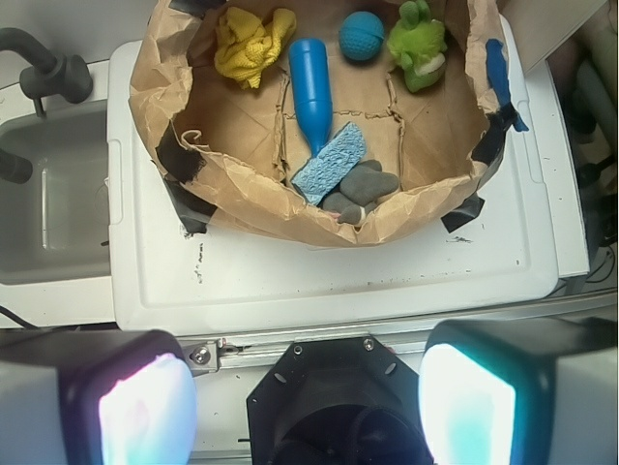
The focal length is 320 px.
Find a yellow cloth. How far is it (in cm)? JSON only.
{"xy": [253, 44], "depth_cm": 26.1}
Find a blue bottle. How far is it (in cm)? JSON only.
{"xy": [311, 88], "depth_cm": 26.2}
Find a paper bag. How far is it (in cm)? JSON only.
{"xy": [231, 200], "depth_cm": 17.2}
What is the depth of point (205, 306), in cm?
28.4
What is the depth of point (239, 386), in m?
0.286
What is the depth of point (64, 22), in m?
0.276
